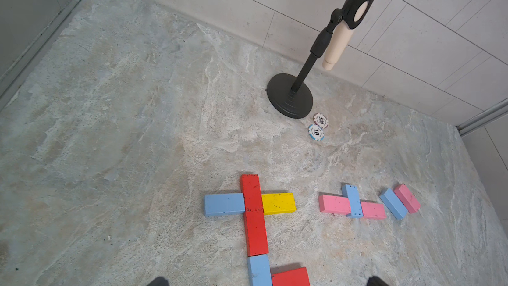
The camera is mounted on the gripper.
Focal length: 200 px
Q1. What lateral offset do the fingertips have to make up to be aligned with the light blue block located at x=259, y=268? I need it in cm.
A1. 1.2 centimeters to the left, more or less.

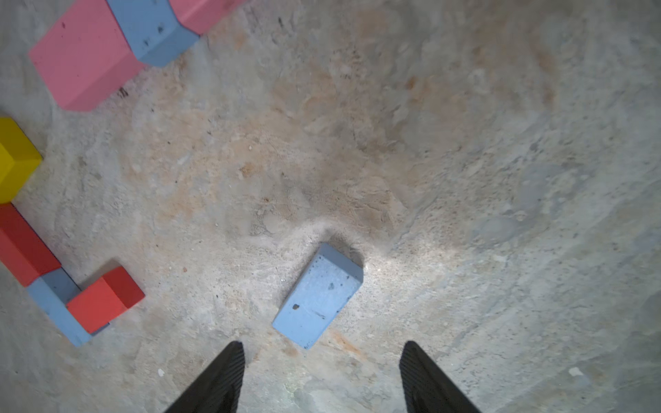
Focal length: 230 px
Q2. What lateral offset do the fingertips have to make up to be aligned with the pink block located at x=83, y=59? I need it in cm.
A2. 12.1 centimeters to the left, more or less.

